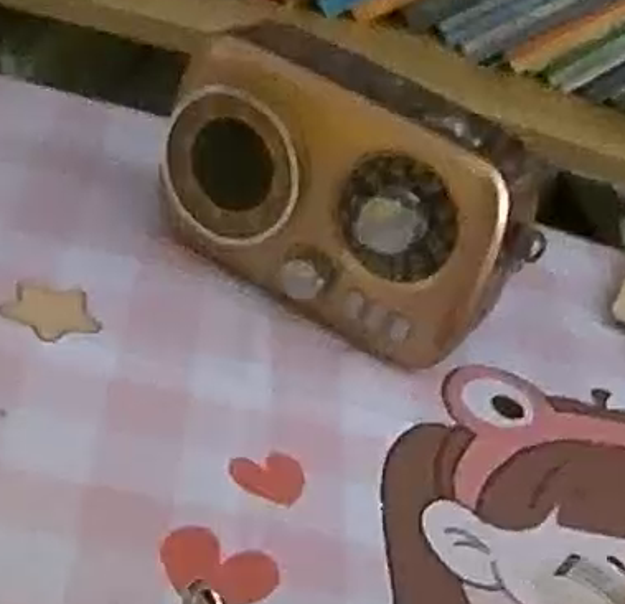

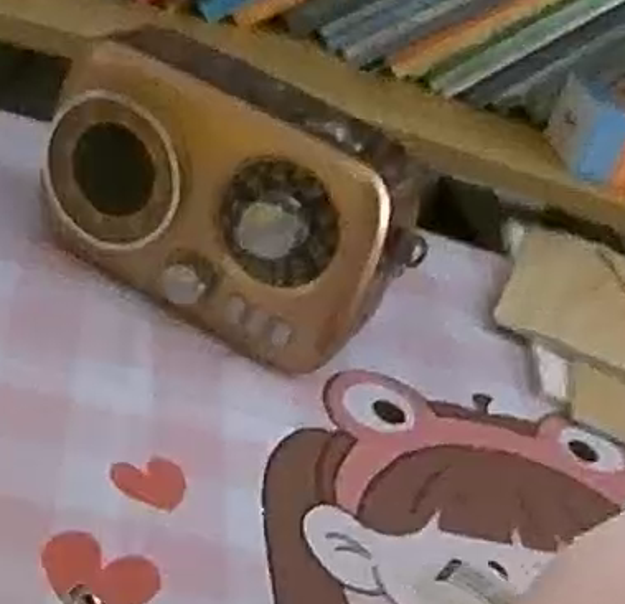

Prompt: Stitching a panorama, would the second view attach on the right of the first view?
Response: Yes.

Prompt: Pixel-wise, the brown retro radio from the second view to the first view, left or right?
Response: Right.

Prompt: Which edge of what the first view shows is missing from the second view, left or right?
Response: Left.

